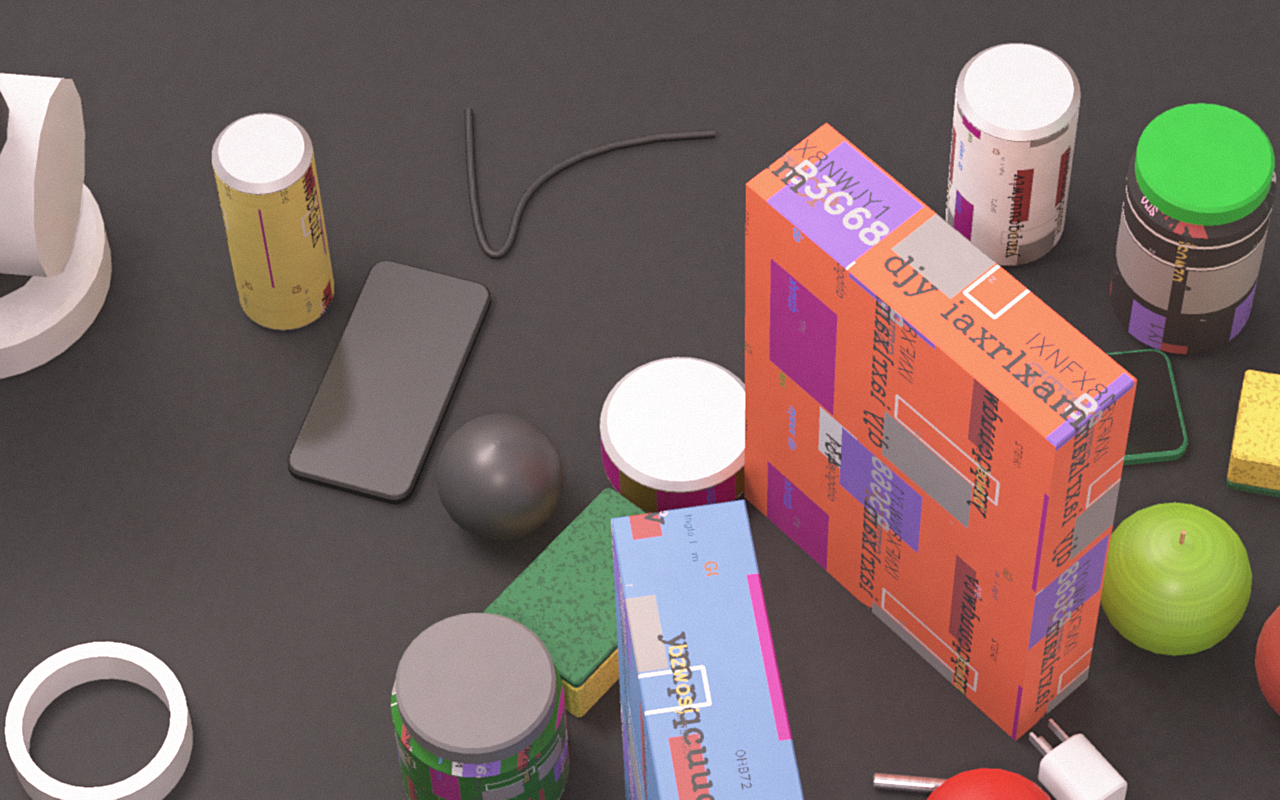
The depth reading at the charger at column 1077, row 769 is 183 centimetres.
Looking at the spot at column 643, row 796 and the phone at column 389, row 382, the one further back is the phone at column 389, row 382.
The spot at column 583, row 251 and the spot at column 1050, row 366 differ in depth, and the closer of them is the spot at column 1050, row 366.
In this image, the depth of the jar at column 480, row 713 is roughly 178 centimetres.
